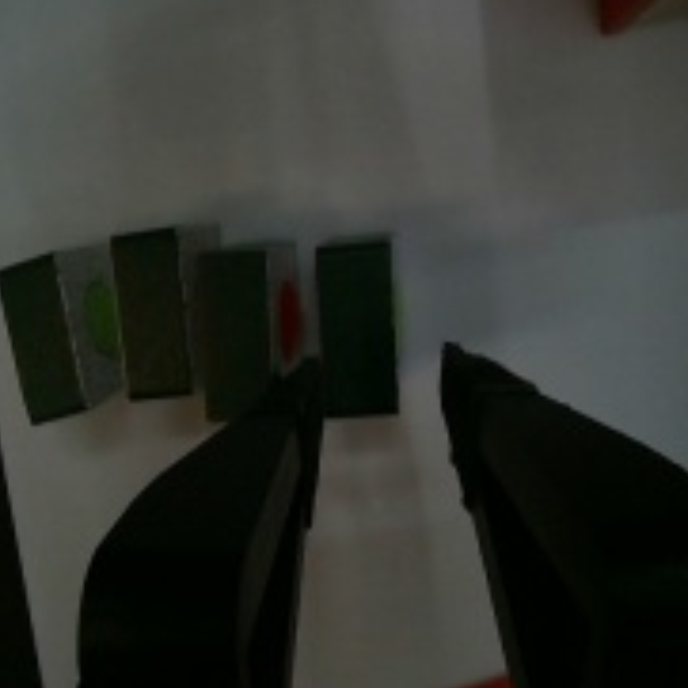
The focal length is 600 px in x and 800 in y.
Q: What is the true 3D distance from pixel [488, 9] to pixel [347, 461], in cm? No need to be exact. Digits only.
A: 12
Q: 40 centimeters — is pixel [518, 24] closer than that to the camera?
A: Yes
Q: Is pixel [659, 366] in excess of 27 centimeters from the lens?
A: No
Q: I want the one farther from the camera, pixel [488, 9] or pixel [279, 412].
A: pixel [488, 9]
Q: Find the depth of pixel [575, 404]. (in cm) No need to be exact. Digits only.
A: 19
